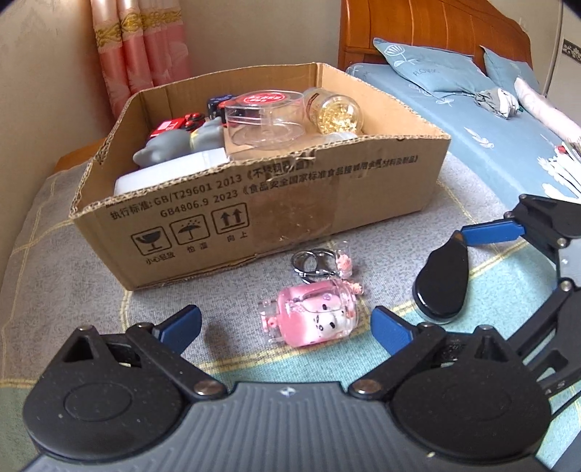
[INFO] depth to pixel (196, 44): 94 cm
[INFO] how much farther pixel (271, 25) is than pixel (447, 327): 81 cm
[INFO] depth of pixel (262, 294): 17 cm
[INFO] distance camera to pixel (215, 126): 19 cm
